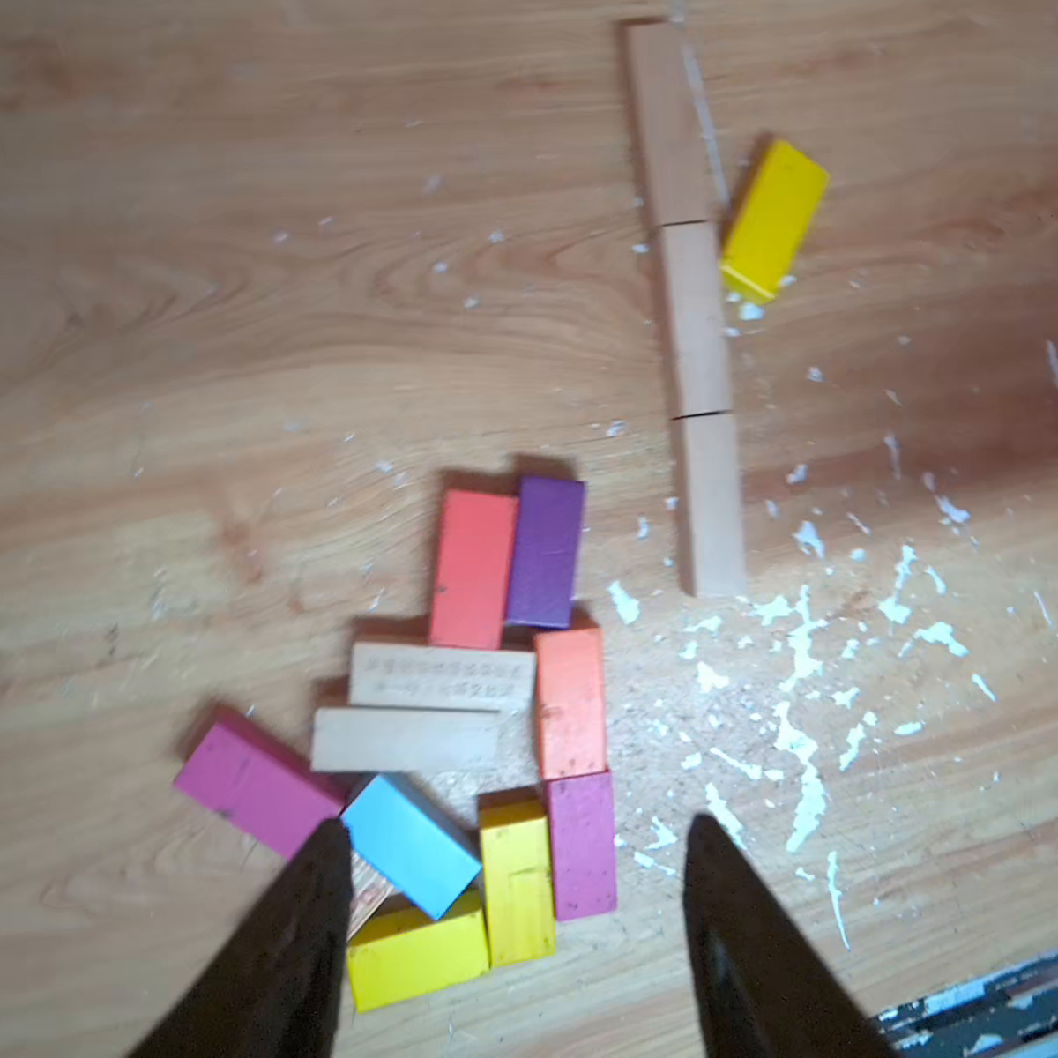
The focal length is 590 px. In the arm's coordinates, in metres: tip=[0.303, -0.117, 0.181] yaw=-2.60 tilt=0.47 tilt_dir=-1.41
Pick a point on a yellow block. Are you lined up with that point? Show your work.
Yellow block: pixel (773, 221)
Going straight down, the gripper lands at: (449, 630)
Error right in the picture ≈ 0.142 m
Error up in the picture ≈ 0.163 m
Picture right, in the arm's axes = (cos(yaw), sin(yaw)) = (cos(-2.60), sin(-2.60)) = (-0.857, -0.516)
Picture up, in the arm's axes = (-sin(yaw), cos(yaw)) = (0.516, -0.857)
Move = error right * picture right + error up * picture up = 0.142 * (-0.857, -0.516) + 0.163 * (0.516, -0.857) = (-0.038, -0.213) m
Goal = tip + move = (0.303, -0.117) + (-0.038, -0.213) = (0.265, -0.330) m
Length of the move = sqrt((-0.038)^2 + (-0.213)^2) = 0.216 m
Lined up (within 0.02 m)? 0.216 >= 0.02, so no
